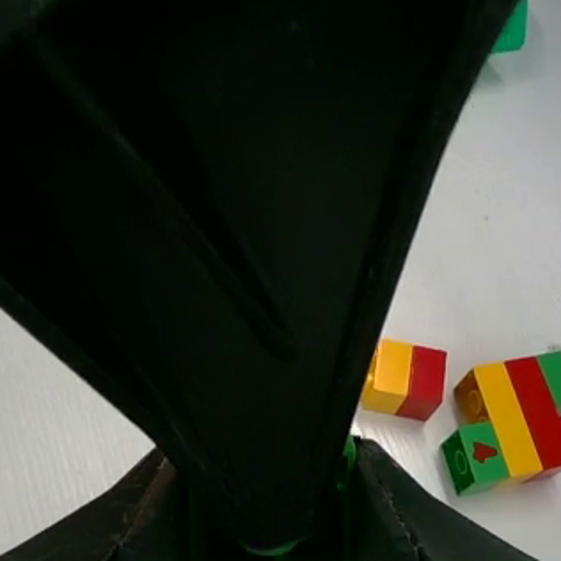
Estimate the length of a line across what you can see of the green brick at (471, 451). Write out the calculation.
Real size ≈ 3.3 cm
Endpoints: (463, 427), (485, 489)
Size in the image = √((485 - 463)² + (489 - 427)²) = 66 px
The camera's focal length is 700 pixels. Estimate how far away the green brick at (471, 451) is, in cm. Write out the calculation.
Distance = focal length · real size / size in the image = 700 · 3.3 / 66 = 35.0 cm
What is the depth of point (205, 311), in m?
0.084
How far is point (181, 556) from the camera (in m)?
0.126
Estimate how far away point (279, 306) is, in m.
0.085
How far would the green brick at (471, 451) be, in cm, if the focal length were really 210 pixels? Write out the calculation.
Distance = focal length · real size / size in the image = 210 · 3.3 / 66 = 10.5 cm
